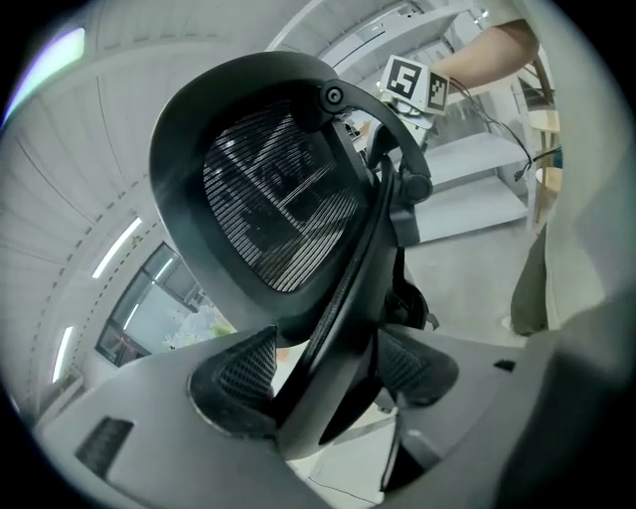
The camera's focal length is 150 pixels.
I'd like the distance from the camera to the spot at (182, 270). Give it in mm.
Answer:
3114
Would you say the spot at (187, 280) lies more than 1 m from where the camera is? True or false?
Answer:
true
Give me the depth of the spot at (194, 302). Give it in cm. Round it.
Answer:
319
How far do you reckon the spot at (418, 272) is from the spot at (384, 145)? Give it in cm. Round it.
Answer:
121
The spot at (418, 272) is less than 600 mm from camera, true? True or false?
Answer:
false
